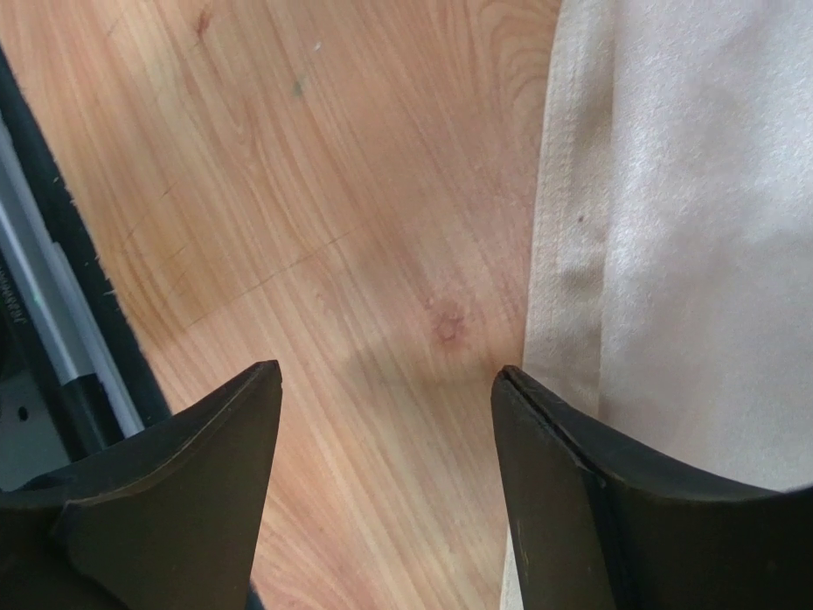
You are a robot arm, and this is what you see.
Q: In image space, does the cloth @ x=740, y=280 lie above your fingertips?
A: Yes.
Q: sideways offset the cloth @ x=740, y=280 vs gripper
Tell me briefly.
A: For the cloth @ x=740, y=280: 87 mm to the right.
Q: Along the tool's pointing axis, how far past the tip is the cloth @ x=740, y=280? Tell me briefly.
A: That'd be 10 mm.
